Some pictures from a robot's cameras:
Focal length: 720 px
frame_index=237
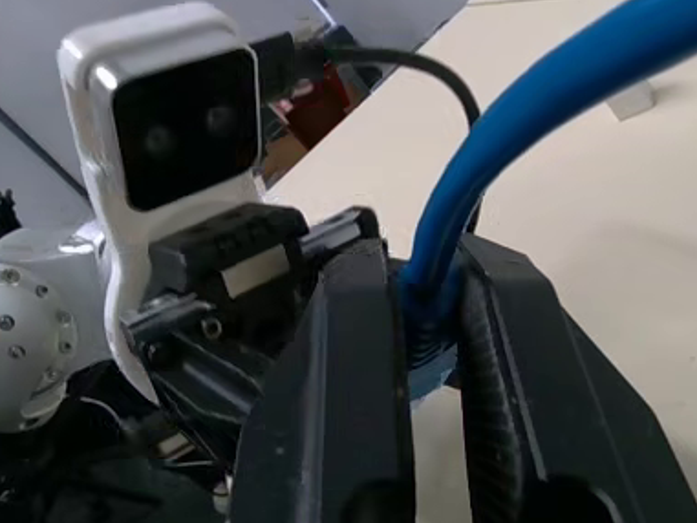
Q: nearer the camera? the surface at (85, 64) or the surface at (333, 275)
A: surface at (333, 275)
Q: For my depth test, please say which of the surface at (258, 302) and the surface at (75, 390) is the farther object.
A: surface at (75, 390)
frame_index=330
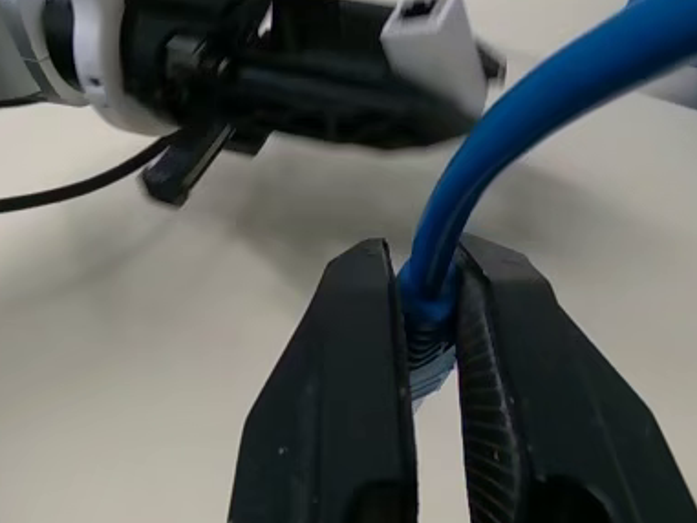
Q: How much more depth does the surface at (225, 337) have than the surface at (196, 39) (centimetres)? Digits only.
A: 6.1
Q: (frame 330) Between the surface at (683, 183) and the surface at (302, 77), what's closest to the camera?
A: surface at (302, 77)
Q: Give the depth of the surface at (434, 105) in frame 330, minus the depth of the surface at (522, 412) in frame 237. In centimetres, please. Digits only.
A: 12.7
